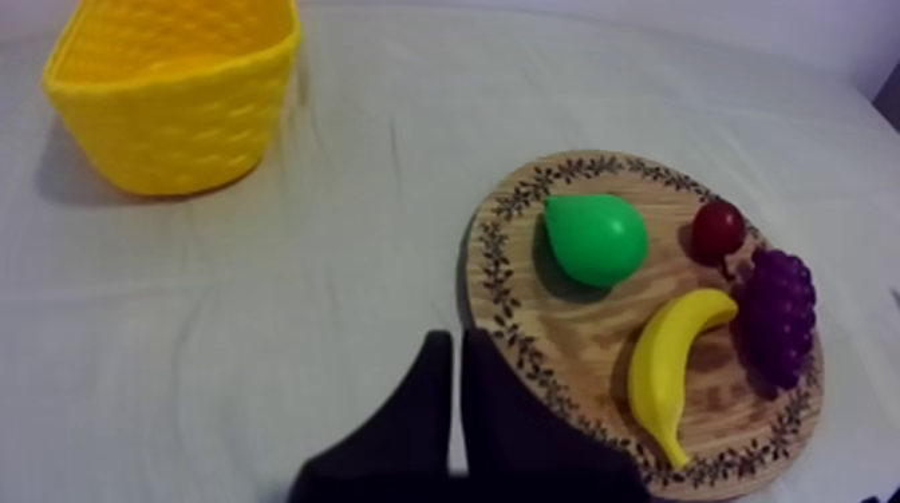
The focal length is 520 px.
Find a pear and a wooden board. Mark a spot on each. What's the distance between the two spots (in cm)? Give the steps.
Pear: at (595, 238), depth ≈ 33.9 cm
Wooden board: at (535, 351), depth ≈ 32.7 cm
Difference across the image ≈ 8.4 cm
Depth difference = 33.9 − 32.7 = 1.2 cm
Total distance = √(difference across the image² + depth difference²) = √(8.4² + 1.2²) = 8.5 cm
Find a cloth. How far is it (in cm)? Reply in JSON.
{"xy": [241, 335], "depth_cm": 30.8}
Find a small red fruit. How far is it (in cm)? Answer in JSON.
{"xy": [719, 230], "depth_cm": 38.3}
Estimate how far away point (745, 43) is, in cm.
78.1
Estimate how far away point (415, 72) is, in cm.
52.3
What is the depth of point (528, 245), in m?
0.383
